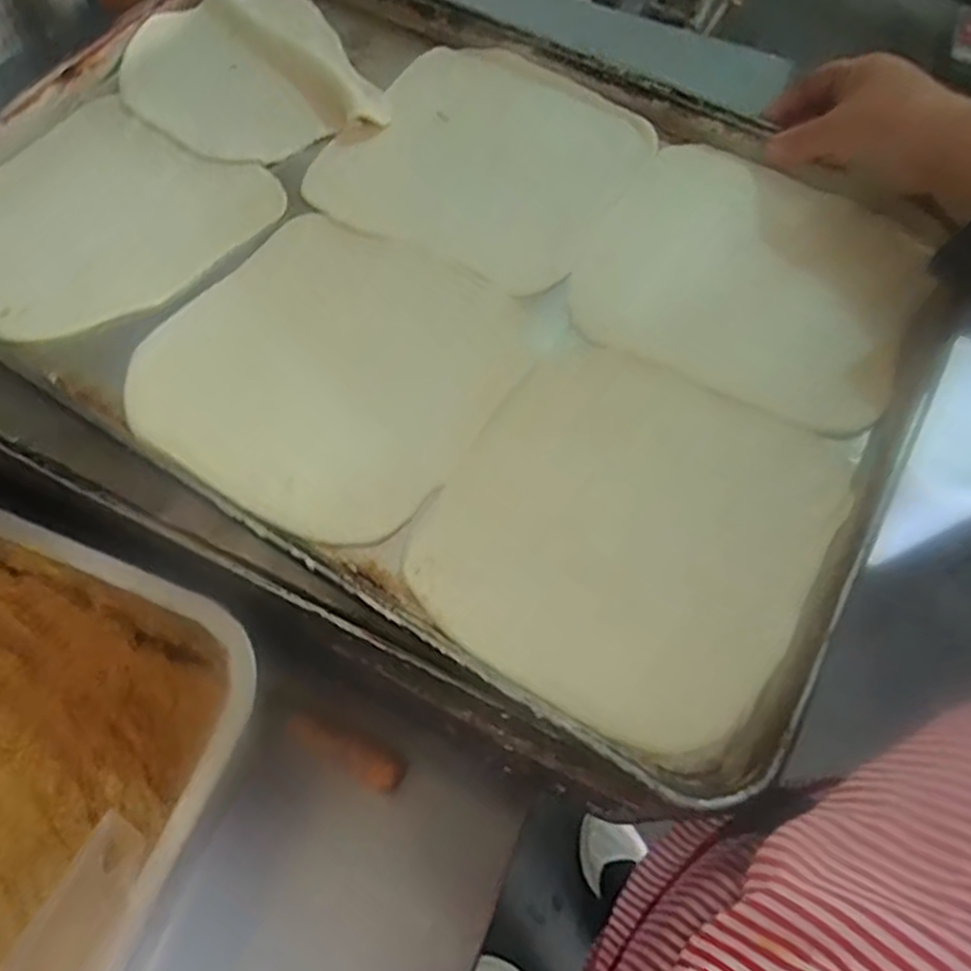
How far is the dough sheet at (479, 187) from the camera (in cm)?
51.3
